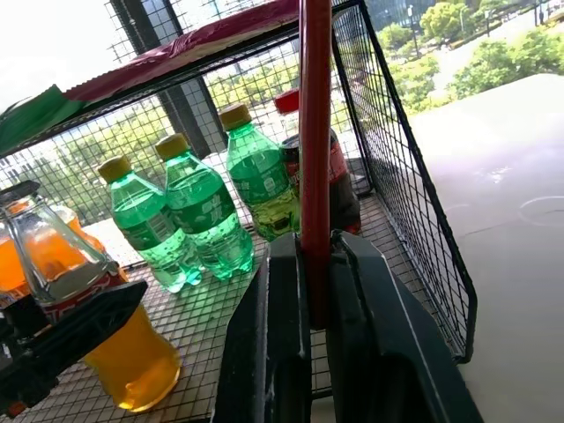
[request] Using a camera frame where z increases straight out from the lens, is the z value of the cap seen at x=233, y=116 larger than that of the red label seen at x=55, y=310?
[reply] yes
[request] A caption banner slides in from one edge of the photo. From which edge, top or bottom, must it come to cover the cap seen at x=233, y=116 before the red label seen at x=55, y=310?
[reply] top
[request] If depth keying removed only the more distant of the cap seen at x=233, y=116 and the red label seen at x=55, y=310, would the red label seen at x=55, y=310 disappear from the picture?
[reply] no
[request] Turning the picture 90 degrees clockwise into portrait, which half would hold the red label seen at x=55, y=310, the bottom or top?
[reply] top
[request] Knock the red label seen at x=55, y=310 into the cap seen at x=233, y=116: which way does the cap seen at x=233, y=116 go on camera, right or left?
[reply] right
